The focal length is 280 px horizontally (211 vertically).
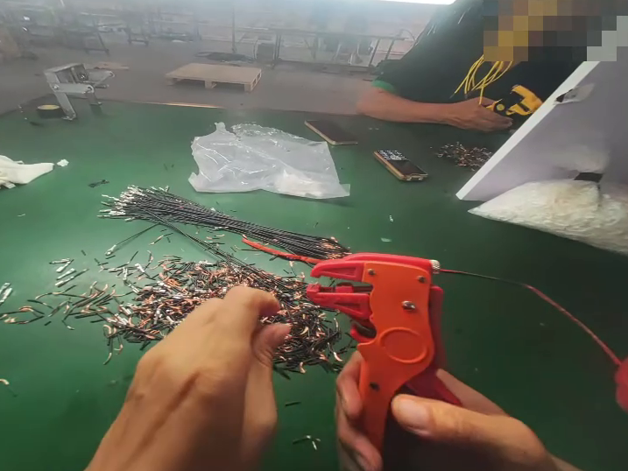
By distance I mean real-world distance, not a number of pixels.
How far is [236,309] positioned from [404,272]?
0.097 metres

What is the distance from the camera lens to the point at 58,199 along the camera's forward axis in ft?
1.098

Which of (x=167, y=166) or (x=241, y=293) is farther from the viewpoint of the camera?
(x=167, y=166)

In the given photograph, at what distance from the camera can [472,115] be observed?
650mm

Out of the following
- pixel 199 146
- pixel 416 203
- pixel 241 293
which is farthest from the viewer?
pixel 416 203

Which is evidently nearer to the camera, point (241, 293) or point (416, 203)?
point (241, 293)

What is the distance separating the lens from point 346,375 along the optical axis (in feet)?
0.621

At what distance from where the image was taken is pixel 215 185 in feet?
1.314

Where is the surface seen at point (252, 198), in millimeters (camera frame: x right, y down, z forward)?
(-98, -77, 421)

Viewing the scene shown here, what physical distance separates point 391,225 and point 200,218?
275 mm

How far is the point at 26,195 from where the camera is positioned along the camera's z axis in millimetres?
331

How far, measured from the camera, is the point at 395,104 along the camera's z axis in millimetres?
736

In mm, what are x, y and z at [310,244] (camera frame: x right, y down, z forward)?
(-7, 14, 362)

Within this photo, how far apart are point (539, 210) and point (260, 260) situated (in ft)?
1.288

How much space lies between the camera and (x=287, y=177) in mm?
415

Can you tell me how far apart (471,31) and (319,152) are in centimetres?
47.9

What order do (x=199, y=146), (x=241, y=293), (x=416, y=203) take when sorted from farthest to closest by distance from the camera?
(x=416, y=203)
(x=199, y=146)
(x=241, y=293)

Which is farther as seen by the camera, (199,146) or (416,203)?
(416,203)

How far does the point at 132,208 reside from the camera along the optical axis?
346 mm

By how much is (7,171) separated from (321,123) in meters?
0.688

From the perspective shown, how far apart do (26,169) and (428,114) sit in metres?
0.861

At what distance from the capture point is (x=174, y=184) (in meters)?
0.411

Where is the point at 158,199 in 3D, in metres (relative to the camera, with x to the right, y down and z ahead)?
(-0.228, -0.068, 0.368)
